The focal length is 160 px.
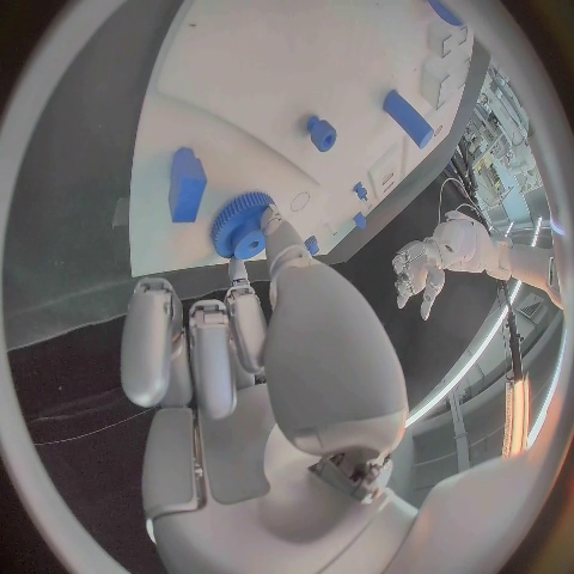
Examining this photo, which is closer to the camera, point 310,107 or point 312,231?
point 310,107

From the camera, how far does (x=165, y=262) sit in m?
0.115

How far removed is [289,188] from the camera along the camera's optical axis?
13.3cm

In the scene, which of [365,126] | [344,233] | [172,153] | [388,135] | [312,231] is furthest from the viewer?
[344,233]

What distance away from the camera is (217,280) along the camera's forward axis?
202mm

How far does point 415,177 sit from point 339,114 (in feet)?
1.283

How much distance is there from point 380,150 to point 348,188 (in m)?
0.058

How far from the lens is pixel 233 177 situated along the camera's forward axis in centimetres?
9.5

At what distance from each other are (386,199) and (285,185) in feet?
1.034

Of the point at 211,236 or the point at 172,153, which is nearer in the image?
the point at 172,153

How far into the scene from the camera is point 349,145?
4.18 inches

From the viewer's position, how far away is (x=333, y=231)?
287 millimetres

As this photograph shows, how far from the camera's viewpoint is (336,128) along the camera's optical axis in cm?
8.5

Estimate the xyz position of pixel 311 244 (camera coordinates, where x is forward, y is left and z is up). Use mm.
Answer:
(245, -46, 52)

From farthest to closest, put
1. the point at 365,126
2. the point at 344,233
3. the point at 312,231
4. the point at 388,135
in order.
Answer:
the point at 344,233
the point at 312,231
the point at 388,135
the point at 365,126

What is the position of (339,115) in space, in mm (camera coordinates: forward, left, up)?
(76, -36, 87)

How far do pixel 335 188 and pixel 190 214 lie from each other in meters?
0.161

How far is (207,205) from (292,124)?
69mm

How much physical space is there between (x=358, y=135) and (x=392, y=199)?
33.5 centimetres

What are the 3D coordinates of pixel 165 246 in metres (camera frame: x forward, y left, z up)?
(0.103, 0.089, 0.024)

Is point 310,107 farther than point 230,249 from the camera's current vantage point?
No

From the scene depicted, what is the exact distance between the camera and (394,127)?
4.62 inches

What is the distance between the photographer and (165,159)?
59 mm
